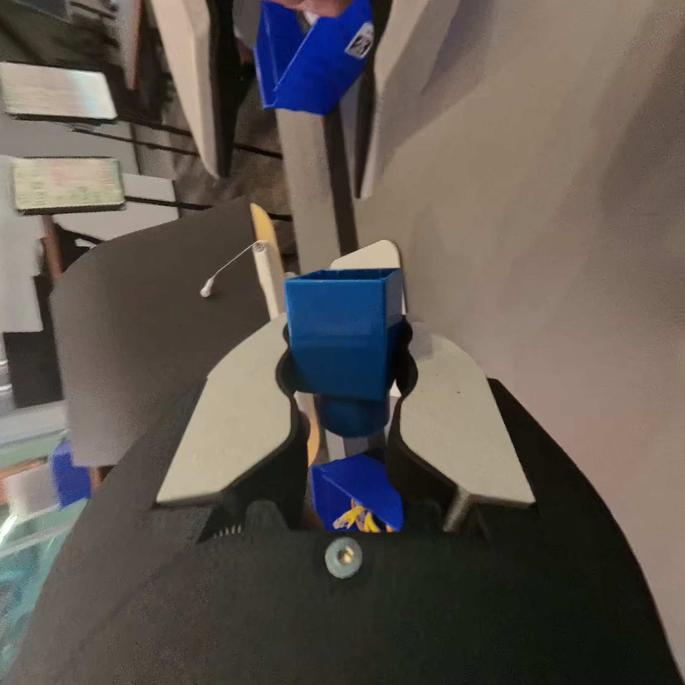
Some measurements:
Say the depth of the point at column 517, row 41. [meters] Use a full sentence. The point at column 517, row 41 is at a depth of 0.276 meters.
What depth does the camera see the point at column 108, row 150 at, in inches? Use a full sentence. The point at column 108, row 150 lies at roughly 195.0 inches from the camera.
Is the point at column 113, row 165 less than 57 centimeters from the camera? no
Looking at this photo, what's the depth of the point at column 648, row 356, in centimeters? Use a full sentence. The estimated depth of the point at column 648, row 356 from the camera is 23.7 centimeters.
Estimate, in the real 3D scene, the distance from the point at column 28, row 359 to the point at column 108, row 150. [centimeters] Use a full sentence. The straight-line distance between the point at column 28, row 359 and the point at column 108, row 150 is 535.3 centimeters.
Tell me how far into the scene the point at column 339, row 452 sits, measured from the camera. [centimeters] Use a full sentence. Measured from the camera, the point at column 339, row 452 is 61.6 centimeters away.
